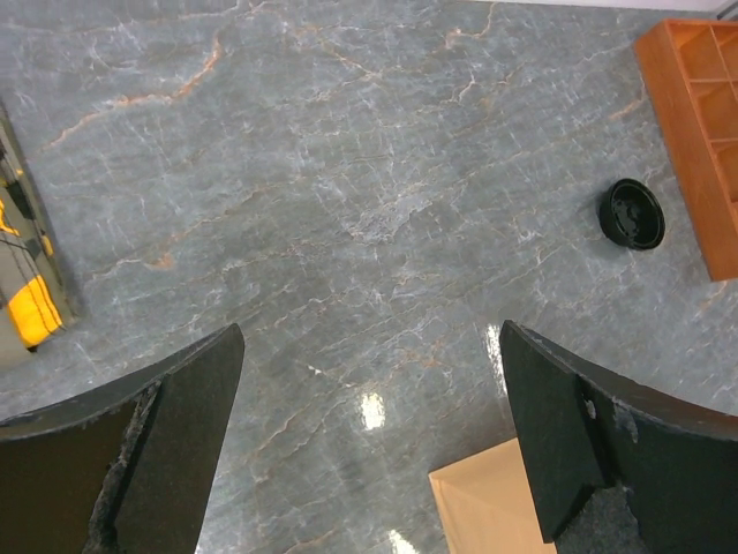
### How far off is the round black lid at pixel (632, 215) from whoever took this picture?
roughly 55.4 cm

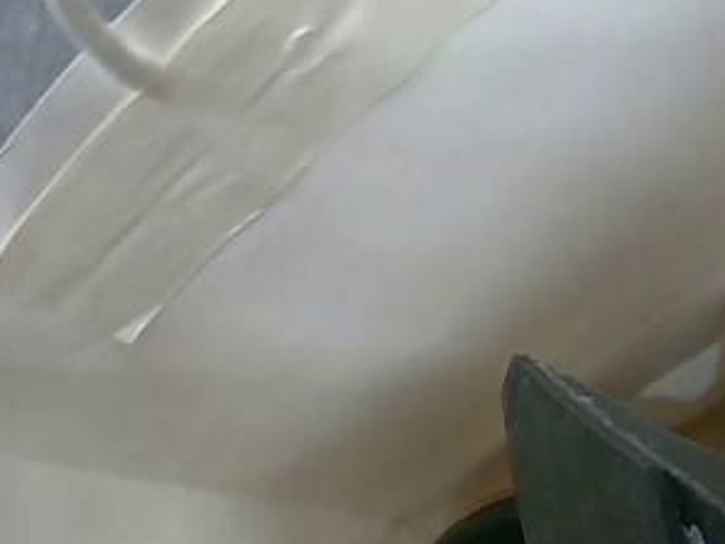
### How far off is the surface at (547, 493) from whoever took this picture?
roughly 13.3 cm

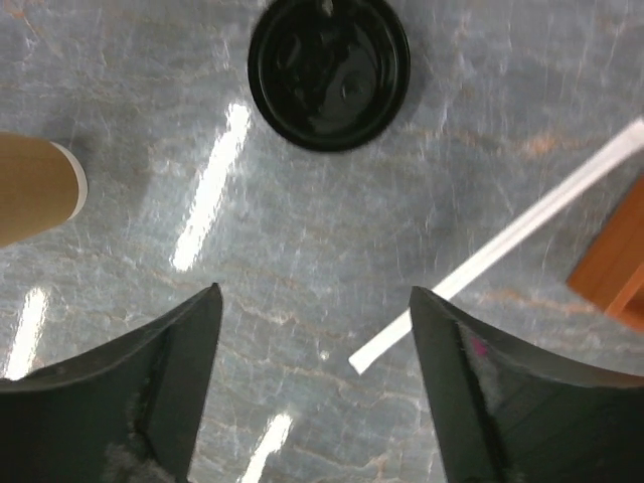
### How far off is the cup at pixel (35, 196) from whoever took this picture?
roughly 24.0 cm

